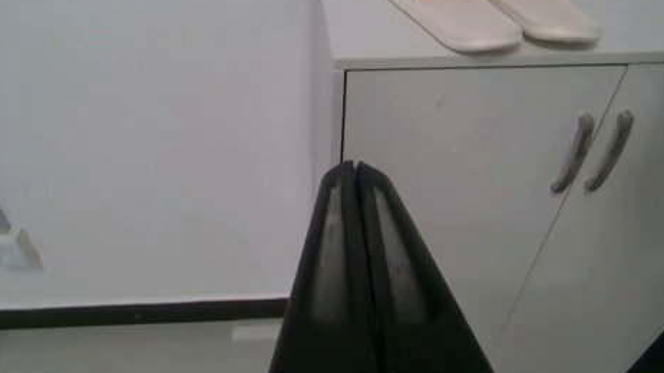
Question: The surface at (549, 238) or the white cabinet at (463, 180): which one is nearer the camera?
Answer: The white cabinet at (463, 180)

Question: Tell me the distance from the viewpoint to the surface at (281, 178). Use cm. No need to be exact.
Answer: 73 cm

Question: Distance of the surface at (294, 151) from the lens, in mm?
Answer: 707 mm

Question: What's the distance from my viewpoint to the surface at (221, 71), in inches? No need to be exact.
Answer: 24 in

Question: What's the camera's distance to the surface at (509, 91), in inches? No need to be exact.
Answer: 15 in

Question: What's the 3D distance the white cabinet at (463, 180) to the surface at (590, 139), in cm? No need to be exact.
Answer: 11 cm

